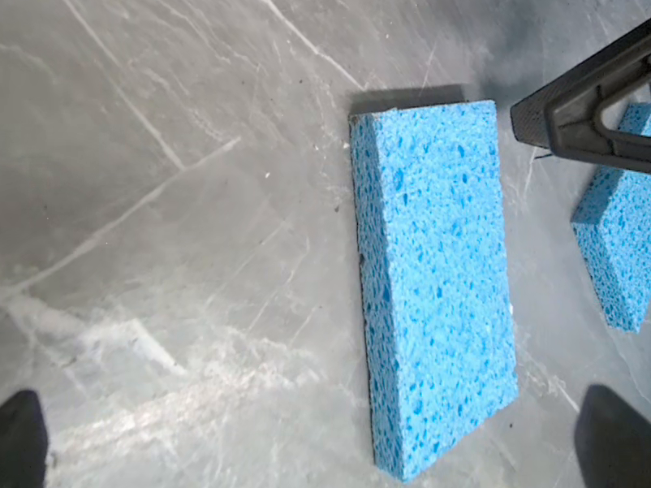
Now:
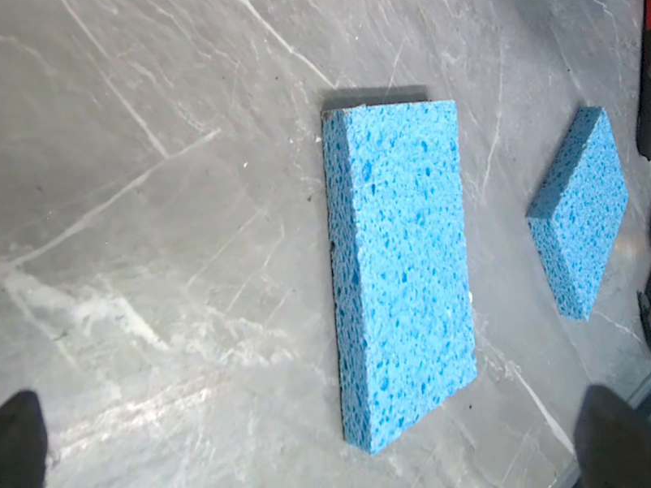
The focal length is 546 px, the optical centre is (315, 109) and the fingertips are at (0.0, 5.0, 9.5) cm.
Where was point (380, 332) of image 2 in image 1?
[414, 352]
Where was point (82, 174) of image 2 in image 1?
[91, 190]
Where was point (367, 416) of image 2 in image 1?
[399, 442]
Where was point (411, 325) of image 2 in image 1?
[447, 343]
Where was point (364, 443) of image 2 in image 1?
[396, 470]
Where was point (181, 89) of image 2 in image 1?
[197, 96]
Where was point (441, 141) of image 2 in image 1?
[479, 145]
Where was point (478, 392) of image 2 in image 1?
[519, 410]
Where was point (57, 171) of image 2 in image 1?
[64, 188]
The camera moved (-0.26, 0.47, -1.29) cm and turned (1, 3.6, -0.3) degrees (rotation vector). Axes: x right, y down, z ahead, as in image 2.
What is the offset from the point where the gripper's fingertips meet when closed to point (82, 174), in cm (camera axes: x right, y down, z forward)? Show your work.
In image 1: (91, 190)
Lens distortion: small
With the camera's turn undone = (91, 190) rotated by (-1, -3.6, 0.3) degrees = (49, 201)
Shift in x = 49 - 82 = -33 px
Pixels from centre = 49 - 315 = -266 px
Depth = (focal length × move right - pixels from centre × move ahead) / shift = (546 × (-0.26) - (-266) × (-1.29)) / (-33) = (-141.96 - 343.14) / (-33) = -485.1 / (-33) = 14.7 cm
Right of the camera ≈ -6.3 cm
Down from the camera ≈ 1.6 cm
From the fingertips = (right, down, depth) - fingertips = (-6.3, 1.6, 14.7) - (0.0, 5.0, 9.5) = (-6.3, -3.4, 5.2) cm
Would the fingertips close on that exact spot? no
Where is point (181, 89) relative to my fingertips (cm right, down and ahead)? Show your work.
In image 1: (197, 96)
Lens distortion: small
With the camera's turn undone = (197, 96) rotated by (-1, -3.6, 0.3) degrees = (161, 105)
Shift in x = 161 - 181 = -20 px
Pixels from centre = 161 - 315 = -154 px
Depth = (focal length × move right - pixels from centre × move ahead) / shift = (546 × (-0.26) - (-154) × (-1.29)) / (-20) = (-141.96 - 198.66) / (-20) = -340.62 / (-20) = 17.0 cm
Right of the camera = (x - centre x) × depth / focal length = (181 - 315) × 17.0 / 546 = -4.2 cm
Down from the camera = (y - centre y) × depth / focal length = (89 - 109) × 17.0 / 546 = -0.6 cm
From the fingertips = (right, down, depth) - fingertips = (-4.2, -0.6, 17.0) - (0.0, 5.0, 9.5) = (-4.2, -5.6, 7.5) cm
Would the fingertips close on that exact spot? no
